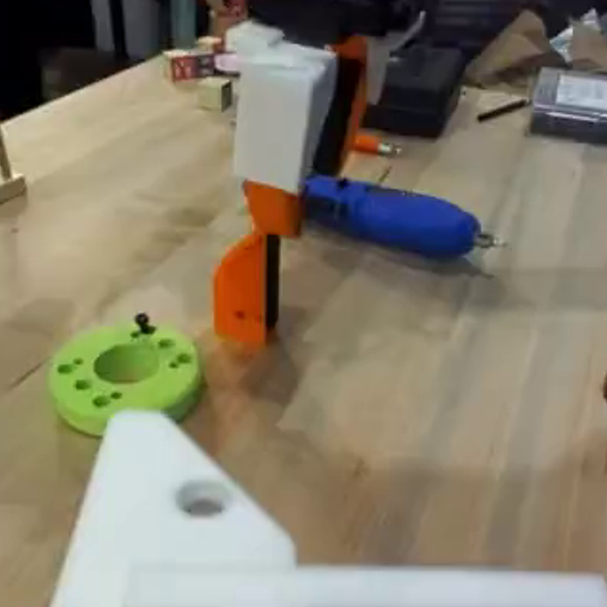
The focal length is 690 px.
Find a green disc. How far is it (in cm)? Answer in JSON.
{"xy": [121, 369], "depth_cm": 42.5}
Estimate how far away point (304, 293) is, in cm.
51.4
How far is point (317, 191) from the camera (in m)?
0.581
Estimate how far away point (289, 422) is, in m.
0.403
